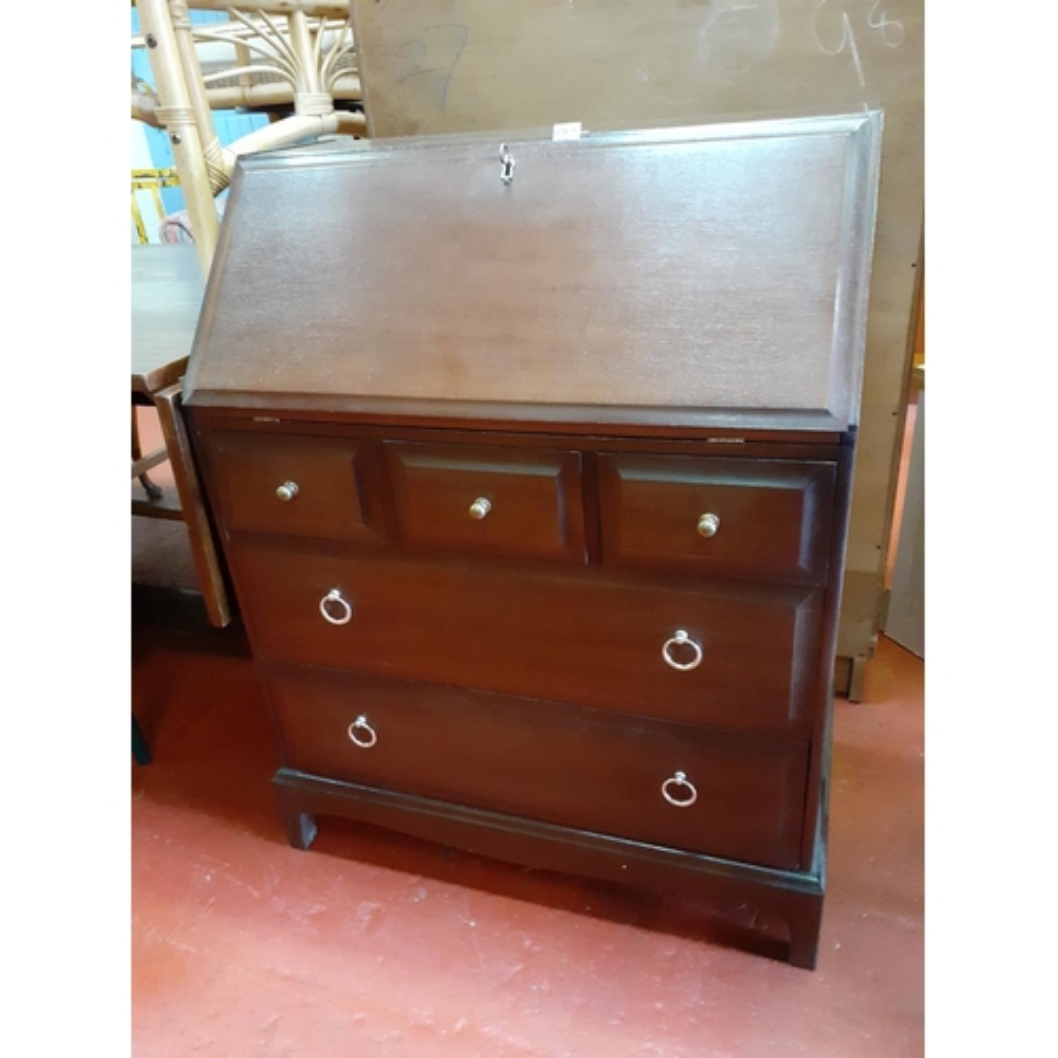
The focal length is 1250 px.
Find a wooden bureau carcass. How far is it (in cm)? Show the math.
Location: (546, 487)
Endpoints: (496, 138), (616, 881)
Size in the image = sqrt((616 - 496)^2 + (881 - 138)^2) = 753 px
Real size ≈ 93.1 cm
Depth = focal length * real size / size in the image = 1250 * 93.1 / 753 = 154.5 cm
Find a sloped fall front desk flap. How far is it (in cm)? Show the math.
Location: (553, 278)
Endpoints: (210, 290), (870, 252)
Size in the image = sqrt((870 - 210)^2 + (290 - 252)^2) = 661 px
Real size ≈ 78.8 cm
Depth = focal length * real size / size in the image = 1250 * 78.8 / 661 = 149.0 cm
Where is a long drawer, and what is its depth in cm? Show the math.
Location: (542, 631)
Endpoints: (242, 593), (813, 669)
Size in the image = sqrt((813 - 242)^2 + (669 - 593)^2) = 576 px
Real size ≈ 73.9 cm
Depth = focal length * real size / size in the image = 1250 * 73.9 / 576 = 160.4 cm
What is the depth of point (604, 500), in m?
1.47
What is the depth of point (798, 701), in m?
1.53
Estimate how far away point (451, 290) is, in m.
1.52
